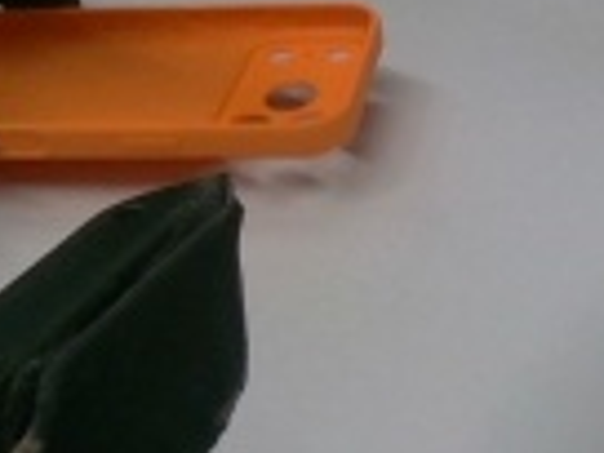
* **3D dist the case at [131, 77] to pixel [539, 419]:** 187 millimeters
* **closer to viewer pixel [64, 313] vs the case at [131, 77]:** Pixel [64, 313]
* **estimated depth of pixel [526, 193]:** 279 millimeters
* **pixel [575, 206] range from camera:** 269 millimeters
